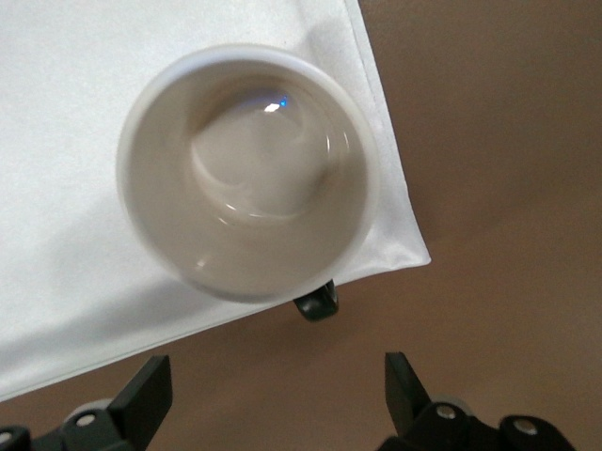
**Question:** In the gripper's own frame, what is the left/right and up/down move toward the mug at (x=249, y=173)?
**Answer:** You'd move 2 cm left and 8 cm up.

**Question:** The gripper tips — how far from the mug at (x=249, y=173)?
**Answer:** Something like 11 cm.

